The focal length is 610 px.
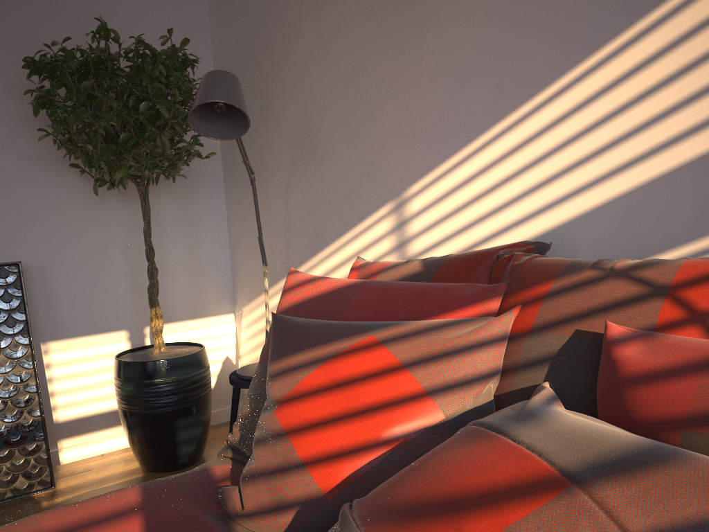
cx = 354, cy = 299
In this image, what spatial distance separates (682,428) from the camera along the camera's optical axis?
864 millimetres

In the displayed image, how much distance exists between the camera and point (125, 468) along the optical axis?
292 centimetres

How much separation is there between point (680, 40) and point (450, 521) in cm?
122

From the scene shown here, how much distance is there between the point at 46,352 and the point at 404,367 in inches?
91.2

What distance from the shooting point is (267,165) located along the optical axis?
9.77 ft

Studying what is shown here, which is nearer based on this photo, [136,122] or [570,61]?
[570,61]

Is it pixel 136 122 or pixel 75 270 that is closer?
pixel 136 122

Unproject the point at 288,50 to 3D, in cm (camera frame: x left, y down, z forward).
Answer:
(29, -110, 269)

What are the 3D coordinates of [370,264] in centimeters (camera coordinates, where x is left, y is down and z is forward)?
(-5, -12, 206)

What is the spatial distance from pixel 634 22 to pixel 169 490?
1527 mm

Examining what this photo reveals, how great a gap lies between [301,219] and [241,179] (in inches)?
24.8

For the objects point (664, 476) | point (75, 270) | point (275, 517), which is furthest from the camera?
point (75, 270)

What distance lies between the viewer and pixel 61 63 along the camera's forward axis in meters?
2.46

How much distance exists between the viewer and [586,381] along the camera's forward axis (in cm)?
116

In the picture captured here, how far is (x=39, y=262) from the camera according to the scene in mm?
2905

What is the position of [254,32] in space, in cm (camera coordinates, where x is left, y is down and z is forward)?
(48, -127, 292)

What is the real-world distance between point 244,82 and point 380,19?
43.4 inches

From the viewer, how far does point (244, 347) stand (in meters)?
3.47

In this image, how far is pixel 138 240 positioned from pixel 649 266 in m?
2.58

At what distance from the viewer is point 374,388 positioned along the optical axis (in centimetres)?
125

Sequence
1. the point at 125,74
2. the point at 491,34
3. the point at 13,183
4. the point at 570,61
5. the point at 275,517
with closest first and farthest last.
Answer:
1. the point at 275,517
2. the point at 570,61
3. the point at 491,34
4. the point at 125,74
5. the point at 13,183

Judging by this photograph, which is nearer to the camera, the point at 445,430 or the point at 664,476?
the point at 664,476

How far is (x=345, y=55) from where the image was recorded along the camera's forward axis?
7.76 ft
